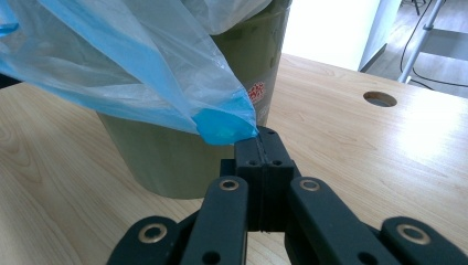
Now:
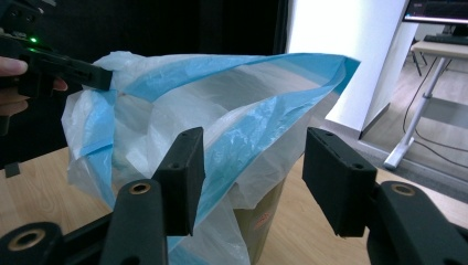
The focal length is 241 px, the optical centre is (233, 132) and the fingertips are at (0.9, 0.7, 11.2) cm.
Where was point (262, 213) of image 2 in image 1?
[254, 81]
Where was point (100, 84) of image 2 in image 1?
out of view
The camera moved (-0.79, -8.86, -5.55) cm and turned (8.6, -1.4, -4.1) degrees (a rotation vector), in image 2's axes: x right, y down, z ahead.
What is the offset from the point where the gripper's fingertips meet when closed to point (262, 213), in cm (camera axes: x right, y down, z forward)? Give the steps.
In image 1: (254, 81)
Lens distortion: small
Corrected for the turn = (254, 81) rotated by (-8.6, 1.4, 4.1) degrees = (262, 120)
Shift in y = 120 - 213 = -93 px
Pixels from centre = 120 - 132 = -12 px
Depth = (focal length * move down - pixels from centre * move ahead) / shift = (241 * (-8.86) - (-12) * (-5.55)) / (-93) = (-2135.26 - 66.6) / (-93) = -2201.86 / (-93) = 23.7 cm
Right of the camera = (x - centre x) * depth / focal length = (262 - 233) * 23.7 / 241 = 2.9 cm
Down from the camera = (y - centre y) * depth / focal length = (213 - 132) * 23.7 / 241 = 8.0 cm
Offset = (right, down, depth) - fingertips = (2.9, 8.0, 23.7) - (0.9, 0.7, 11.2) = (2.0, 7.3, 12.5) cm
Between the fingers? no
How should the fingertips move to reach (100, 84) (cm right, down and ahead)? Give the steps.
In image 1: out of view, so can't triangulate
Depth ≈ 26.3 cm
Right of the camera = (x - centre x) * depth / focal length = (100 - 233) * 26.3 / 241 = -14.5 cm
Down from the camera = (y - centre y) * depth / focal length = (84 - 132) * 26.3 / 241 = -5.2 cm
Offset = (right, down, depth) - fingertips = (-14.5, -5.2, 26.3) - (0.9, 0.7, 11.2) = (-15.4, -5.9, 15.1) cm
Between the fingers? no
